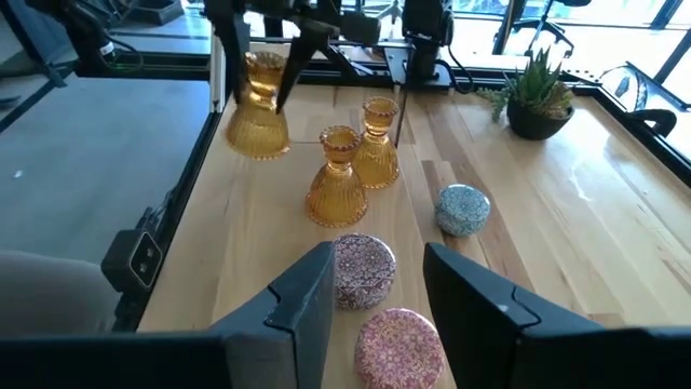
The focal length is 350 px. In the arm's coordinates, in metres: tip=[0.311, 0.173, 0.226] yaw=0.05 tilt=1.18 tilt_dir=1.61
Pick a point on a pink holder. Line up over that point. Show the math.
Pink holder: pixel (400, 340)
Going straight down, the gripper lands: below the image
Gap right in the image ≈ 0.025 m
Gap up in the image ≈ 0.043 m
Image right, in the arm's axes = (cos(yaw), sin(yaw)) = (cos(0.05), sin(0.05)) = (0.999, 0.050)
Image up, in the arm's axes = (-sin(yaw), cos(yaw)) = (-0.050, 0.999)
Move = gap right × image right + gap up × image up = 0.025 × (0.999, 0.050) + 0.043 × (-0.050, 0.999) = (0.023, 0.044) m
New position = tip + move = (0.311, 0.173) + (0.023, 0.044) = (0.334, 0.217) m
Distance to move = √(0.023² + 0.044²) = 0.050 m
Lined up already (within 0.02 m)? 0.050 ≥ 0.02, so no
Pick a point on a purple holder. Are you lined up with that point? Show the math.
Purple holder: pixel (362, 269)
Going straight down, the gripper lands: below the image
Gap right in the image ≈ -0.001 m
Gap up in the image ≈ 0.101 m
Image right, in the arm's axes = (cos(yaw), sin(yaw)) = (cos(0.05), sin(0.05)) = (0.999, 0.050)
Image up, in the arm's axes = (-sin(yaw), cos(yaw)) = (-0.050, 0.999)
Move = gap right × image right + gap up × image up = -0.001 × (0.999, 0.050) + 0.101 × (-0.050, 0.999) = (-0.006, 0.101) m
New position = tip + move = (0.311, 0.173) + (-0.006, 0.101) = (0.305, 0.274) m
Distance to move = √((-0.006)² + 0.101²) = 0.101 m
Lined up (within 0.02 m)? 0.101 ≥ 0.02, so no
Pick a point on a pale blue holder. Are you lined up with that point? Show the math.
Pale blue holder: pixel (464, 209)
Going straight down, the gripper lands: below the image
Gap right in the image ≈ 0.123 m
Gap up in the image ≈ 0.219 m
Image right, in the arm's axes = (cos(yaw), sin(yaw)) = (cos(0.05), sin(0.05)) = (0.999, 0.050)
Image up, in the arm's axes = (-sin(yaw), cos(yaw)) = (-0.050, 0.999)
Move = gap right × image right + gap up × image up = 0.123 × (0.999, 0.050) + 0.219 × (-0.050, 0.999) = (0.112, 0.225) m
New position = tip + move = (0.311, 0.173) + (0.112, 0.225) = (0.423, 0.398) m
Distance to move = √(0.112² + 0.225²) = 0.251 m
Lined up (within 0.02 m)? 0.251 ≥ 0.02, so no
